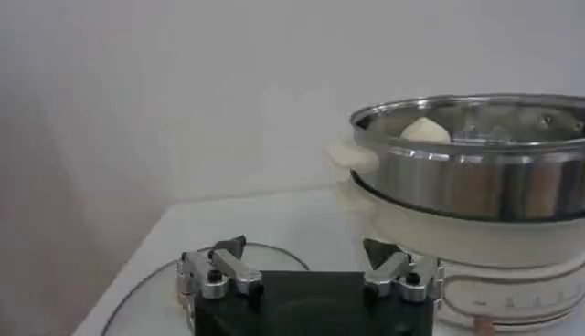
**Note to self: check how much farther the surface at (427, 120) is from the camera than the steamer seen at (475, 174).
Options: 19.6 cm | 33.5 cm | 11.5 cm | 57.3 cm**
19.6 cm

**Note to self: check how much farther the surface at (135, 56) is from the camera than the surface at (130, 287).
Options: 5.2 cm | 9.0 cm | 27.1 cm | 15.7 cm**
15.7 cm

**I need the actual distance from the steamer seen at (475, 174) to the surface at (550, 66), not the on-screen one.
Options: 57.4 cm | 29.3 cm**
57.4 cm

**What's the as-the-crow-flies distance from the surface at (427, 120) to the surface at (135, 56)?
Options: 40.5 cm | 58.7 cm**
58.7 cm

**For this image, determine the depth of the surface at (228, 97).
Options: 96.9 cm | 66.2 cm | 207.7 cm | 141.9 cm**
66.2 cm

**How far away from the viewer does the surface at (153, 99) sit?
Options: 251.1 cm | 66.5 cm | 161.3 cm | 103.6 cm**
66.5 cm

